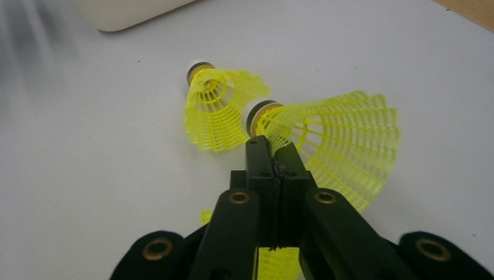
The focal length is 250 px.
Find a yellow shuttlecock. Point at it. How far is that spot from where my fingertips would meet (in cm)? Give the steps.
Where the fingertips would meet: pixel (266, 154), depth ≈ 11.2 cm
Yellow shuttlecock: pixel (224, 90), depth ≈ 21.0 cm
Forward = object depth − fingertip depth = 21.0 − 11.2 = 9.8 cm
Right of the fingertips ≈ -2.7 cm
Down from the fingertips ≈ -4.8 cm
Straight-line distance = √(forward² + right² + down²) = √(9.8² + (-2.7)² + (-4.8)²) = 11.2 cm
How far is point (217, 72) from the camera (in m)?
0.197
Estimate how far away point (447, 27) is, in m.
0.246
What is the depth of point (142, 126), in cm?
21.1
